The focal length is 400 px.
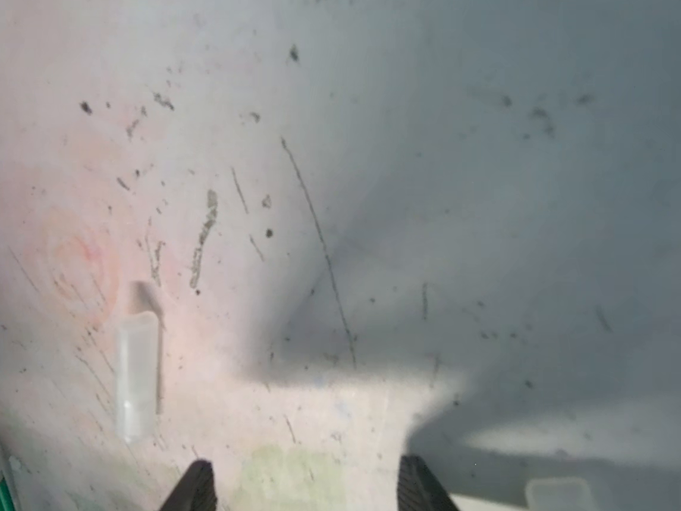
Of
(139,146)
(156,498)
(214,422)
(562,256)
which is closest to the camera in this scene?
(562,256)

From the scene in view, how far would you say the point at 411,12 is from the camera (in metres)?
0.069

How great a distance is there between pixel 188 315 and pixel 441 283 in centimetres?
7.0

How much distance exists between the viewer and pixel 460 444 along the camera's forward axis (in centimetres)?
9.5

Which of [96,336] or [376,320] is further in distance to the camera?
[96,336]

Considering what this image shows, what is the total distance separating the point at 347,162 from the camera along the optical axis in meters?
0.081

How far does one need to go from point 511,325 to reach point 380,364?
29 mm

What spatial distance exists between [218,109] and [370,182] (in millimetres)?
37

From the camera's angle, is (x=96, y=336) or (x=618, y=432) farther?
(x=96, y=336)

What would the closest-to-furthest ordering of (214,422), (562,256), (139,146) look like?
(562,256) → (139,146) → (214,422)

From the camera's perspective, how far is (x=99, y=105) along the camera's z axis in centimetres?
9.6

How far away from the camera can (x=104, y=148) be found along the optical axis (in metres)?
0.101

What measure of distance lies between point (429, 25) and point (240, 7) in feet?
0.121

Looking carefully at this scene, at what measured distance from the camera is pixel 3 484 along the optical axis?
7.68 inches

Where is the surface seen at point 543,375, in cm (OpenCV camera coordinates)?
(3.8, 2.1, 8.3)

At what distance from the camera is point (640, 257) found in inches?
2.80

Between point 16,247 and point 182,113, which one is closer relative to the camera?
point 182,113

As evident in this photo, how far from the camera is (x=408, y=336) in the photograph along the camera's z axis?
0.296 ft

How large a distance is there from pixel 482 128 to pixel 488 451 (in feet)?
0.212

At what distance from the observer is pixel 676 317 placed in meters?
0.073

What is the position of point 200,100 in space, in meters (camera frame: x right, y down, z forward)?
(-0.032, -0.033, 0.087)

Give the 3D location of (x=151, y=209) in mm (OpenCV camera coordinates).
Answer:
(-51, -11, 102)

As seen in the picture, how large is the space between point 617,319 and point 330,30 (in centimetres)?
6.9
